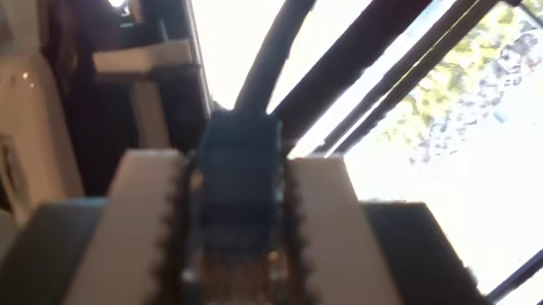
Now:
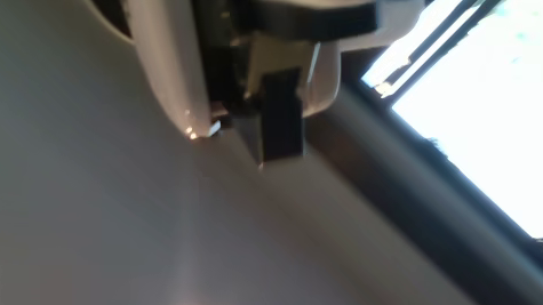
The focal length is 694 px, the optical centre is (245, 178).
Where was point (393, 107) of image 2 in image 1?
hidden
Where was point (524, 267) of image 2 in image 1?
out of view
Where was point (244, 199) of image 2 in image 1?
hidden
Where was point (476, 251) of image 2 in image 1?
out of view
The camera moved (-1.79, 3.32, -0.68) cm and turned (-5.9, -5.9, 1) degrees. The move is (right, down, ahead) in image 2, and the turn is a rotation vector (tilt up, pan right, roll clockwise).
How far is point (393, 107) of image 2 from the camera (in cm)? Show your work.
Same point in image 1: hidden, so can't triangulate
Depth by eye ≈ 272.9 cm
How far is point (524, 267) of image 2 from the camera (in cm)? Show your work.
Same point in image 1: out of view, so can't triangulate
Depth by eye ≈ 236.8 cm
